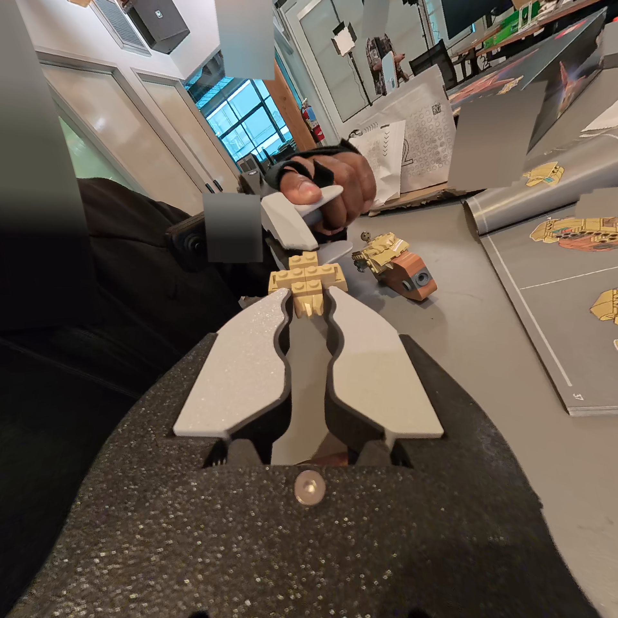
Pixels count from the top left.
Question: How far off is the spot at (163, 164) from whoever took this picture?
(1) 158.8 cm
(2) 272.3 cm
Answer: 2

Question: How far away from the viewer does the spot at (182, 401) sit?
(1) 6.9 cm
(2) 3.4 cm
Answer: 1

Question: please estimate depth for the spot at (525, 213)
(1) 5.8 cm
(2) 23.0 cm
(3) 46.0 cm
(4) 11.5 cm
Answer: 2

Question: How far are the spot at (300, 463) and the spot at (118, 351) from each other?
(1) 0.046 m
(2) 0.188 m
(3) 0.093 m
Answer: 2

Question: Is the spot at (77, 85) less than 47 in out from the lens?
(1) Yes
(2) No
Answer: 2

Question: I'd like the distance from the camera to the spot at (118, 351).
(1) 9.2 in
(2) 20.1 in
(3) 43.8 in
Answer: 1

